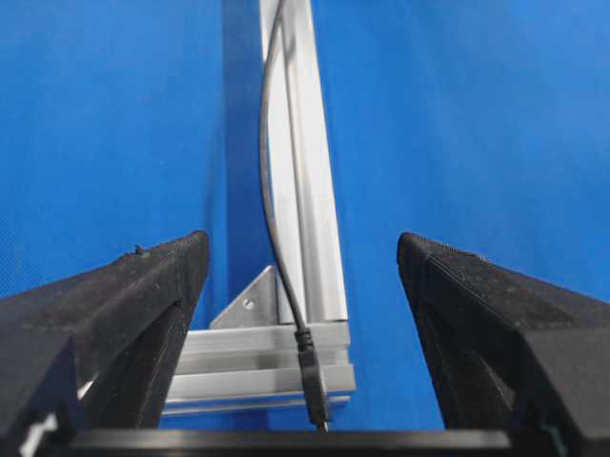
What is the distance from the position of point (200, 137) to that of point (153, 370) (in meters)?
0.221

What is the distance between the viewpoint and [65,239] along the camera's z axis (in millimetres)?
293

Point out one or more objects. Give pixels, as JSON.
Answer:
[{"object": "plug", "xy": [314, 376]}]

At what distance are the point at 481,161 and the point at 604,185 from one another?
0.229ft

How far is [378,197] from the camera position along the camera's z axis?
0.320 metres

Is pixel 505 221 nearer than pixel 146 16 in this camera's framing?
Yes

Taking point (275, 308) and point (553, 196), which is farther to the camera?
point (553, 196)

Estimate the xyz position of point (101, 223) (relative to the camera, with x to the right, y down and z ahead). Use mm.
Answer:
(-95, -1, 298)

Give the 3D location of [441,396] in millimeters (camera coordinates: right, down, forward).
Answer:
(31, 36, 128)

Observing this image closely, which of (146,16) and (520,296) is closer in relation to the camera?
(520,296)

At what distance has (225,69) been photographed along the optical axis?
0.359 meters

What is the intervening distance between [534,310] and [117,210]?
0.246m

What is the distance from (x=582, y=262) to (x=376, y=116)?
0.136 meters

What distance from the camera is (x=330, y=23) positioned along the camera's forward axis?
15.56 inches

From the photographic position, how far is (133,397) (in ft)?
0.386

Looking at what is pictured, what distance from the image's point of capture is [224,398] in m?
0.235

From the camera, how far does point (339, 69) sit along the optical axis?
0.373 metres

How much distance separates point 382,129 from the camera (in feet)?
1.138
